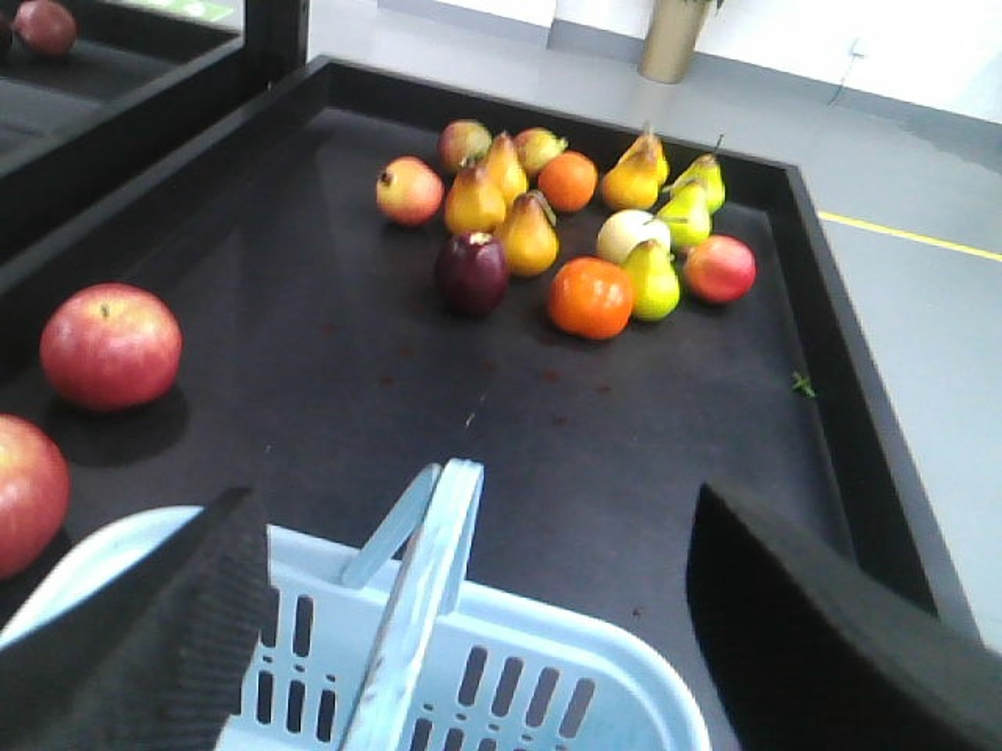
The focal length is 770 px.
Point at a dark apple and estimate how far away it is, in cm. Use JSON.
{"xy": [110, 351], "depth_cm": 55.1}
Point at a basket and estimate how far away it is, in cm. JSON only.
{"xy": [384, 653], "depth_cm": 20.4}
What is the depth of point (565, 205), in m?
1.012
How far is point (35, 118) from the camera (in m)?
0.927
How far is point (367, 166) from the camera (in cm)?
104.3
